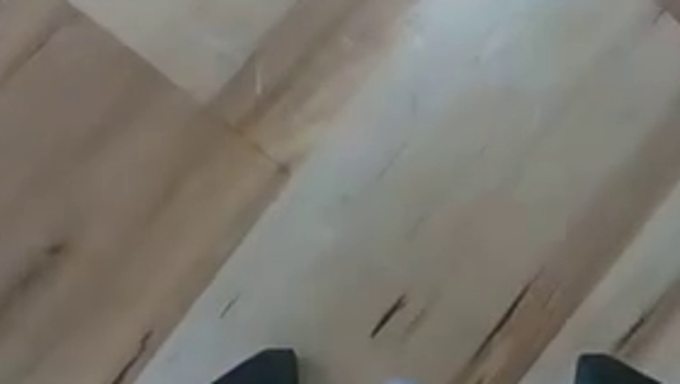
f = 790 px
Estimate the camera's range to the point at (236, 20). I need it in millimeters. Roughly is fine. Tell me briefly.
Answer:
Approximately 101 mm.
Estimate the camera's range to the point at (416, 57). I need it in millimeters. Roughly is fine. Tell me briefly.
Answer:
Approximately 103 mm.
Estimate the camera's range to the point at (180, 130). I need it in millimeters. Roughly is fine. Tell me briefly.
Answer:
Approximately 101 mm.
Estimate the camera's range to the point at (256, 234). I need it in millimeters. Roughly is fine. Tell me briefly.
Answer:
Approximately 104 mm.
